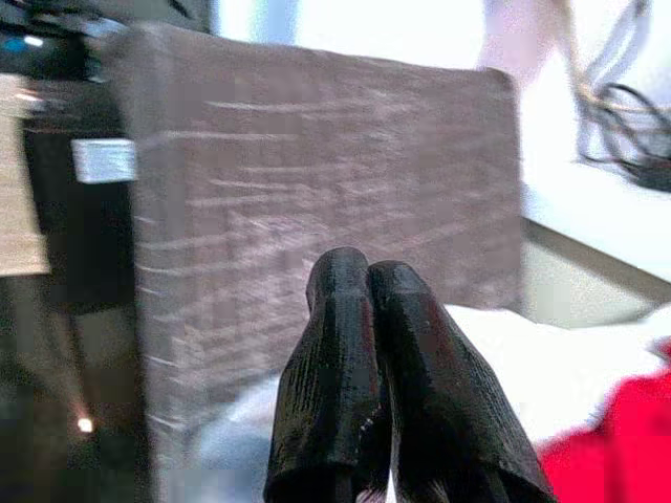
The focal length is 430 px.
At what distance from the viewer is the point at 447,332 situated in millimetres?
68

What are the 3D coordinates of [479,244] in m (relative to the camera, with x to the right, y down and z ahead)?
(0.129, -0.003, 0.368)

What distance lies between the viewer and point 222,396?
266 mm

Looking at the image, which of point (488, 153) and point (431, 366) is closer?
point (431, 366)

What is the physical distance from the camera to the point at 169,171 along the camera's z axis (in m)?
0.237

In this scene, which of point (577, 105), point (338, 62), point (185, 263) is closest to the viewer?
point (185, 263)

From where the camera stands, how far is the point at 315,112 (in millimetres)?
288

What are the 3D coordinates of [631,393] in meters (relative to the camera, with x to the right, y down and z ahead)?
(0.146, 0.071, 0.203)

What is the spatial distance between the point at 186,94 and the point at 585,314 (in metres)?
0.368

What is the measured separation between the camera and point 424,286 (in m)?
0.084

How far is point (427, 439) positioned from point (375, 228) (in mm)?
266

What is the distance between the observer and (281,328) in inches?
11.31

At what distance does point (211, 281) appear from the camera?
254 millimetres

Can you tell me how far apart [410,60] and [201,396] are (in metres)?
0.314

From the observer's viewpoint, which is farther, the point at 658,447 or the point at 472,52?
the point at 472,52

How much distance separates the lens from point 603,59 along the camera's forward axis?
462mm

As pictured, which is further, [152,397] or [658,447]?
[152,397]

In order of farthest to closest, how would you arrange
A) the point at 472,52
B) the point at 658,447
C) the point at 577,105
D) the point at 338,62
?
the point at 577,105 > the point at 472,52 > the point at 338,62 > the point at 658,447

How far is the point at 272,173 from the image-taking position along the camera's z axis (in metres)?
0.272

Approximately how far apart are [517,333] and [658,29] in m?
0.449

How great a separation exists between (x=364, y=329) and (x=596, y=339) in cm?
24.1

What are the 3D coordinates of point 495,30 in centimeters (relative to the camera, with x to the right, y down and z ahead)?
(15.5, -20.8, 39.6)

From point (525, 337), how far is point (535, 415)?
53 mm
